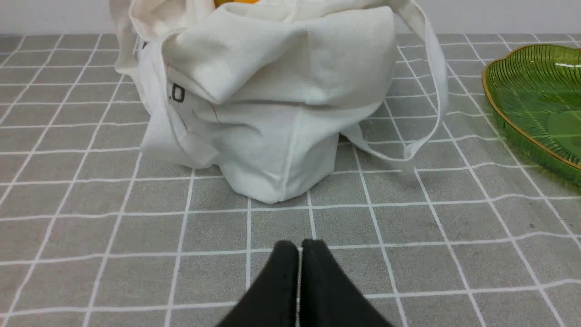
Is it the case that pixel [512, 26] is closer to the camera than the bag located at [273, 104]? Write 1 for yes and 0 for no. Answer: 0
Identify the one closer to the camera: pixel [537, 247] or pixel [382, 160]. Answer: Pixel [537, 247]
Is pixel [511, 30] at less than 100 centimetres from the camera? Write 1 for yes and 0 for no. Answer: 1
